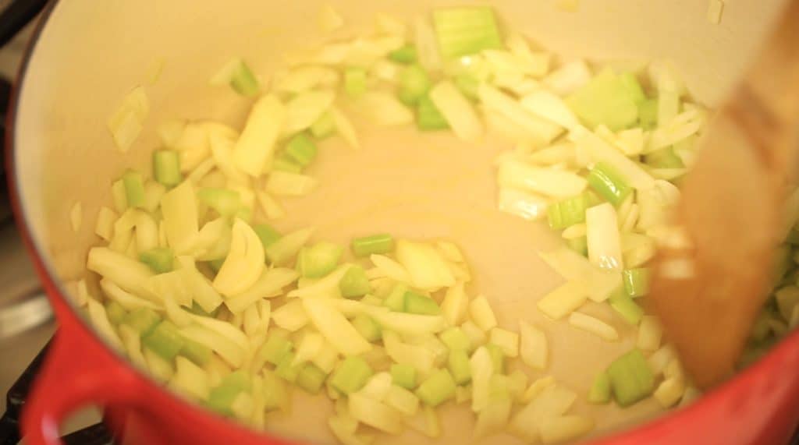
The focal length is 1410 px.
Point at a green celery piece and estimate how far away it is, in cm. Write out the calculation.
Pixel: (605, 102)
Edges: (566, 99), (637, 104)
Span in pixels = sqrt((637 - 566)^2 + (104 - 99)^2) = 71 px
Physical span: about 2.0 cm
Depth = focal length * physical span / span in pixels = 1410 * 2.0 / 71 = 39.7 cm
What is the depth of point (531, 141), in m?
0.402
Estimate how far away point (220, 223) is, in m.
0.376
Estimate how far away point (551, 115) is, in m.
0.401
